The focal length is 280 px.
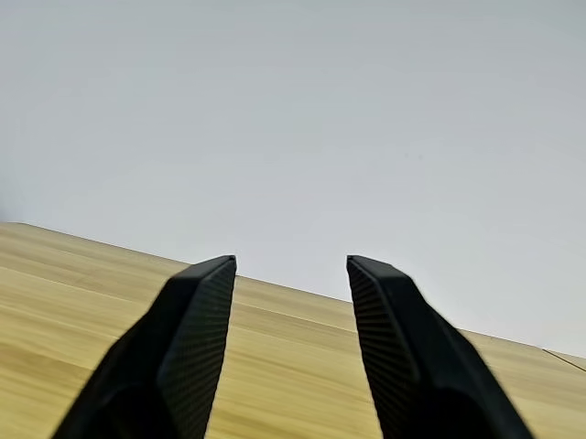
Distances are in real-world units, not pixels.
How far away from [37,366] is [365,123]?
0.690 meters

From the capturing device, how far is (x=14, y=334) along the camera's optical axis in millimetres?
307

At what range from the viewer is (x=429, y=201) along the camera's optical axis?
66.2 cm

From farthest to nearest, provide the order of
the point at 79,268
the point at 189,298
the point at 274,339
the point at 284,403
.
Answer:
1. the point at 79,268
2. the point at 274,339
3. the point at 284,403
4. the point at 189,298

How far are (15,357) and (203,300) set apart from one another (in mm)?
338

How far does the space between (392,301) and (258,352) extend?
0.360 m

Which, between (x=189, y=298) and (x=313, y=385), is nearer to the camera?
(x=189, y=298)

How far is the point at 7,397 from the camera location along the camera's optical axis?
0.723ft

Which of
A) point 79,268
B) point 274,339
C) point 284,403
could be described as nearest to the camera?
point 284,403

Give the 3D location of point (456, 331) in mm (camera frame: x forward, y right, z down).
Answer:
(62, 36, 21)

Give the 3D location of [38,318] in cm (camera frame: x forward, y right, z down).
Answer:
(34.9, -32.2, 10.4)

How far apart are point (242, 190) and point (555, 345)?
2.828 ft

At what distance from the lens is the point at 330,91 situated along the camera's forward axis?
64.8cm

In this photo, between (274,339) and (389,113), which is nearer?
(274,339)

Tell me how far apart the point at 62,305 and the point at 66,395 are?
0.684ft

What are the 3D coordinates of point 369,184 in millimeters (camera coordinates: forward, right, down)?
(674, 185, -127)

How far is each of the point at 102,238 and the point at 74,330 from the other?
522 millimetres

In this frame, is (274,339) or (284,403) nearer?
(284,403)

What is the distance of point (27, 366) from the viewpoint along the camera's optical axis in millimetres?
263

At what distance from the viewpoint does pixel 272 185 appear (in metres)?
0.700

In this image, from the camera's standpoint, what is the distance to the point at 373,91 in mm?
638

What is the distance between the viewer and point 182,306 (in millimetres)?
63

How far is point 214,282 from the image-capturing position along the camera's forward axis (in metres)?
0.079
